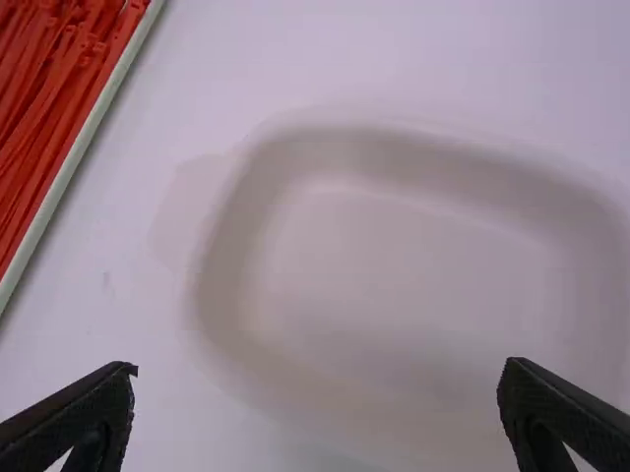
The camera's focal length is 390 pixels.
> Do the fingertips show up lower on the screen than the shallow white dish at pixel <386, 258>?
Yes.
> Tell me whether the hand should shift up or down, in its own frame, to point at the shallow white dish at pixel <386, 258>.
It's down.
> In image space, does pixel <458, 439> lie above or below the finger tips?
In the picture, pixel <458, 439> is below the finger tips.
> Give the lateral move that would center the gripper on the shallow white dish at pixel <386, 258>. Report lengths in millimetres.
36 mm to the right, more or less.
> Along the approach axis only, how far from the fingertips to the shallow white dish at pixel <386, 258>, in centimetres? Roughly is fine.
Roughly 11 cm.
